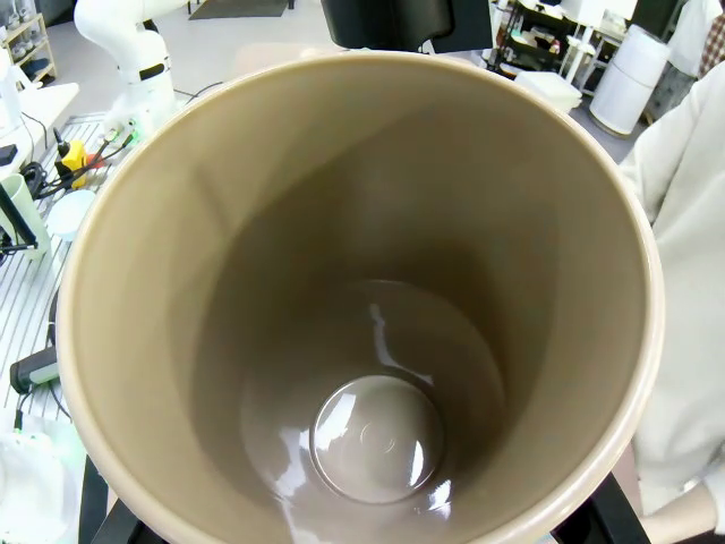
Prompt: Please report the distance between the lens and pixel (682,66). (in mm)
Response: 2274 millimetres

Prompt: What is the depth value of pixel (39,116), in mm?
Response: 774 millimetres

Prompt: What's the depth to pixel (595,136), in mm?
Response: 2563 millimetres

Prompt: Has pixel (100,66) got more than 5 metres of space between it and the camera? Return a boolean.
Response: False

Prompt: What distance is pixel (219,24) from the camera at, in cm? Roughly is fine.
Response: 295 centimetres

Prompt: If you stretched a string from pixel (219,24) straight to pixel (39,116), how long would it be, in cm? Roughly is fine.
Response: 287 centimetres

